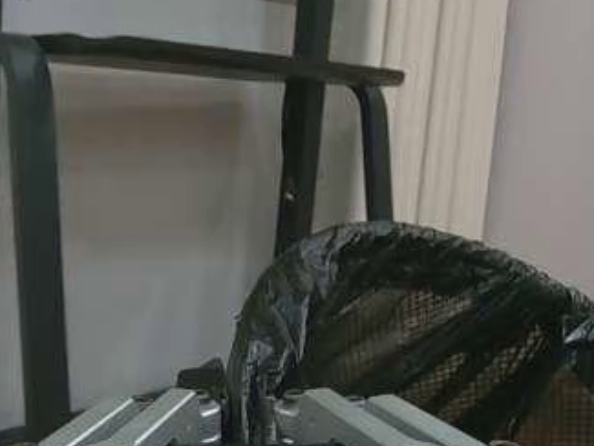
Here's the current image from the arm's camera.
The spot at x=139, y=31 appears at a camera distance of 0.99 meters.
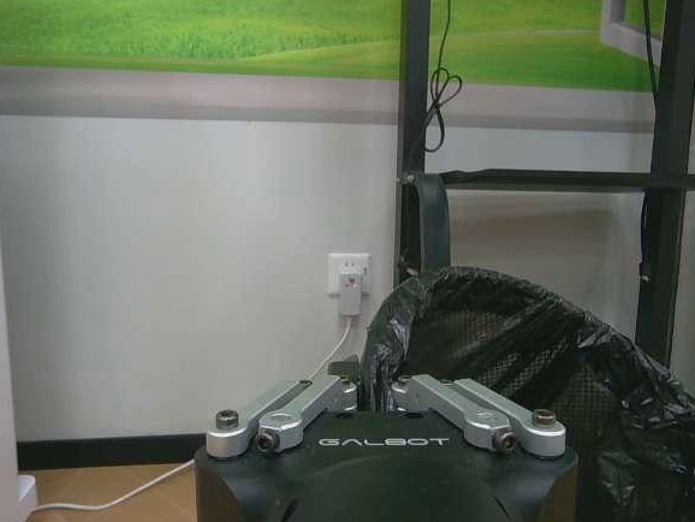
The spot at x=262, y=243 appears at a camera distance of 0.94 meters.
